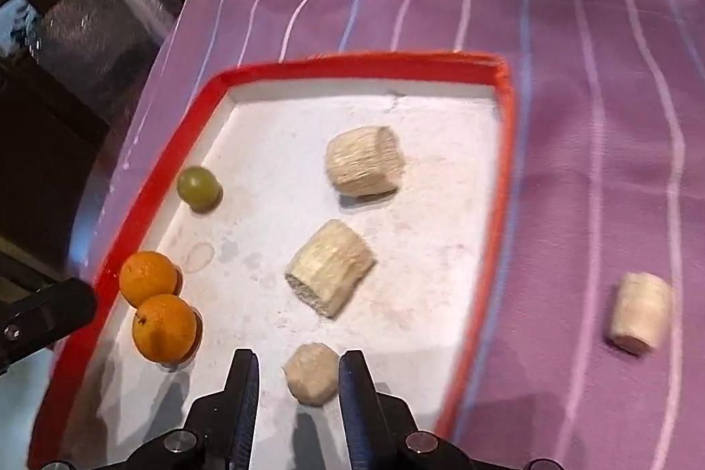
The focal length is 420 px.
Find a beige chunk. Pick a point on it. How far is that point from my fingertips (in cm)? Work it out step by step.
Where the fingertips would meet: pixel (297, 368), depth ≈ 12.9 cm
Beige chunk: pixel (324, 273), depth ≈ 17.1 cm
Forward = object depth - fingertip depth = 17.1 - 12.9 = 4.2 cm
Right of the fingertips ≈ 1.1 cm
Down from the fingertips ≈ -2.8 cm
Distance = sqrt(forward^2 + right^2 + down^2) = sqrt(4.2^2 + 1.1^2 + (-2.8)^2) = 5.2 cm
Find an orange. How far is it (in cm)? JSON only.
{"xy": [166, 326], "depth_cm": 19.4}
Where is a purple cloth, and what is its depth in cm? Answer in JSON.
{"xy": [622, 109], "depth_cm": 15.7}
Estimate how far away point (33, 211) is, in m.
1.01
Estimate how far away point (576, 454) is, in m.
0.11
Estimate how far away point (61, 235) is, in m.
1.11
